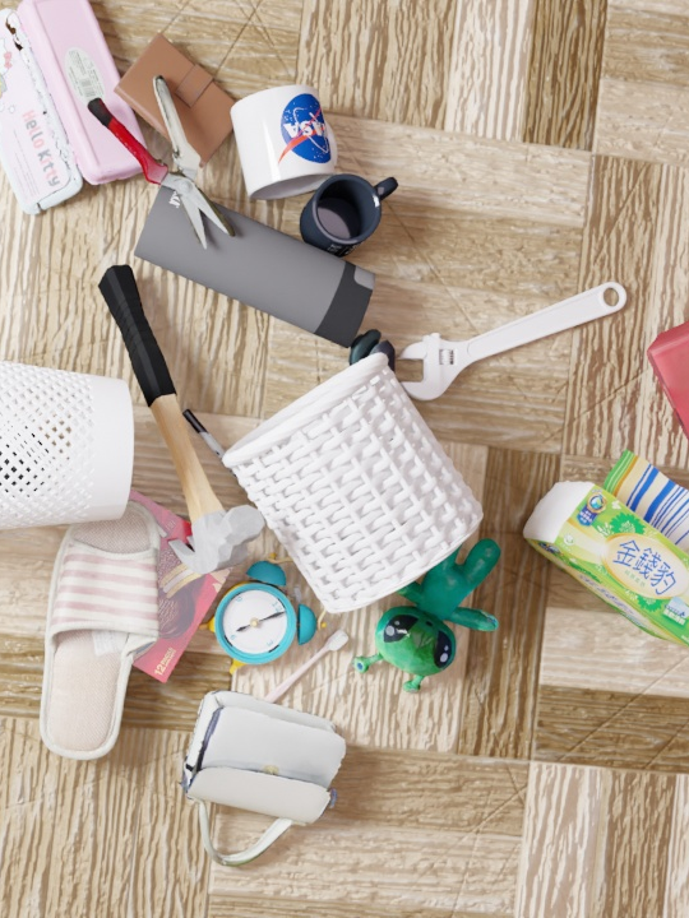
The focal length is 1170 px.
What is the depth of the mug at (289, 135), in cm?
120.6
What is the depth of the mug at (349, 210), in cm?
121.1
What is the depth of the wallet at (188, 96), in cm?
120.7
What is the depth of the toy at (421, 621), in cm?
122.4
